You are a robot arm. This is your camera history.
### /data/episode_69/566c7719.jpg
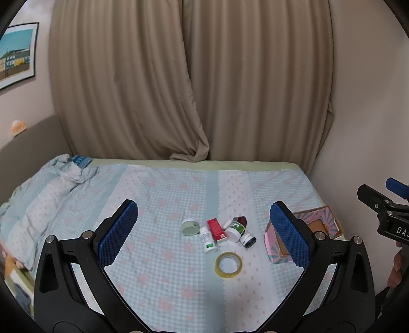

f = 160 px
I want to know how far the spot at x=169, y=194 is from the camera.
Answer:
Approx. 87cm.
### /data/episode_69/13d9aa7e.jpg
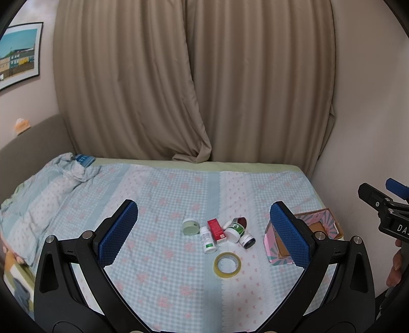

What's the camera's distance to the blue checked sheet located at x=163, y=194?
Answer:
Approx. 87cm.
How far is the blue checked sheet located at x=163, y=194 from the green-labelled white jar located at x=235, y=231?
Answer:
Approx. 47cm.
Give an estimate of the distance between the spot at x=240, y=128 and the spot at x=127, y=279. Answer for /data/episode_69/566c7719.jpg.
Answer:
Approx. 100cm.
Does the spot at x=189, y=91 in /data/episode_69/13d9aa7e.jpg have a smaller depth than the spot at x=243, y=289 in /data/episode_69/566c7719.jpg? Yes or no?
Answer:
No.
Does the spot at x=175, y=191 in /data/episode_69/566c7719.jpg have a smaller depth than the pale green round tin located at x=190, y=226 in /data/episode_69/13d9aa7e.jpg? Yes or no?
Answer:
No.
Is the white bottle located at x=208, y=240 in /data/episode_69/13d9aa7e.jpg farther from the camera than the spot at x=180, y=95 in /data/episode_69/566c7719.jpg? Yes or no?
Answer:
No.
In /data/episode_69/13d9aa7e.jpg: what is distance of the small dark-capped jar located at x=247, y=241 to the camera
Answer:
Approx. 55cm.
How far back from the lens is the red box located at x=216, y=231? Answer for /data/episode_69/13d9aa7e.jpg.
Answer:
Approx. 62cm.
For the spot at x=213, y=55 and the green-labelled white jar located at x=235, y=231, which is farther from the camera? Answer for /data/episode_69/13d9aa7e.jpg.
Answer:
The spot at x=213, y=55.
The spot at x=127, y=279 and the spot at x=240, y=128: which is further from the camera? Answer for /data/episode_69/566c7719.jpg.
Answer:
The spot at x=240, y=128.
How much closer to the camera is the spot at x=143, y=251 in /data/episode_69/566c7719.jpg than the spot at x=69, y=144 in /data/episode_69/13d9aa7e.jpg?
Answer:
44cm.
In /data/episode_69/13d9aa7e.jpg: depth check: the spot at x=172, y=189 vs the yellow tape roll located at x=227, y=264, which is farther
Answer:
The spot at x=172, y=189.
